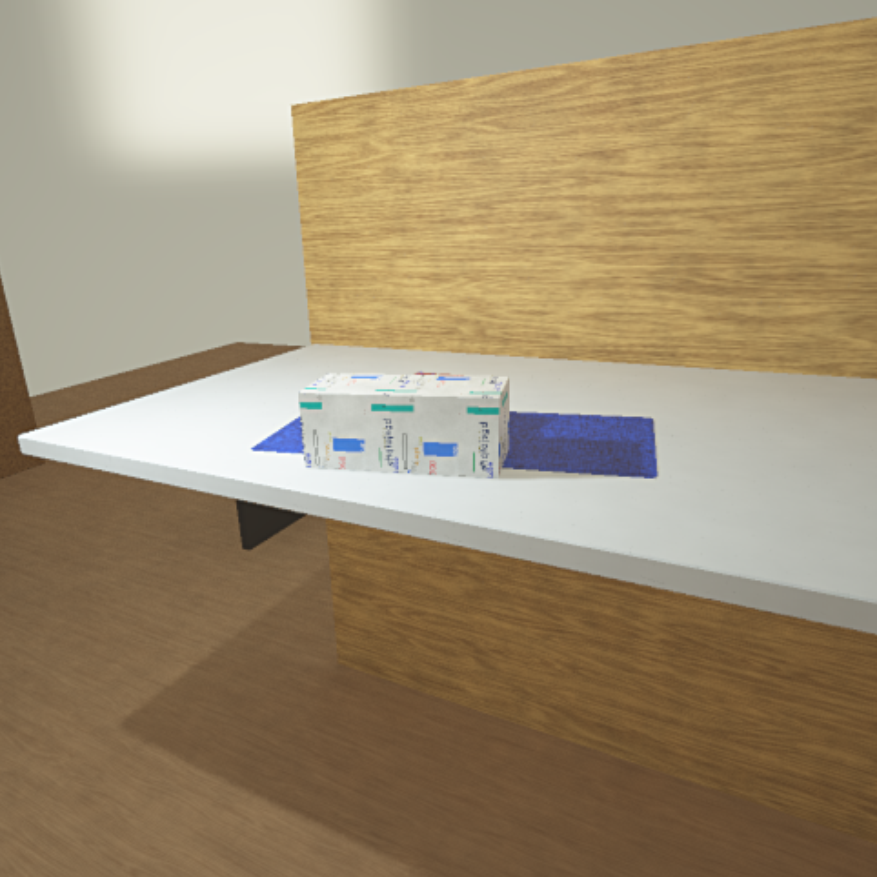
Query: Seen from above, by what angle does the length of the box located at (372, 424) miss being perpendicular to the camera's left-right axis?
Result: 78°
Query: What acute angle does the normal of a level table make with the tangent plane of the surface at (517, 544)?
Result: 0°
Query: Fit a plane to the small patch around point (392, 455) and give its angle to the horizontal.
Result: 90°
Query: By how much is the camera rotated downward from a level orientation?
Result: 18°
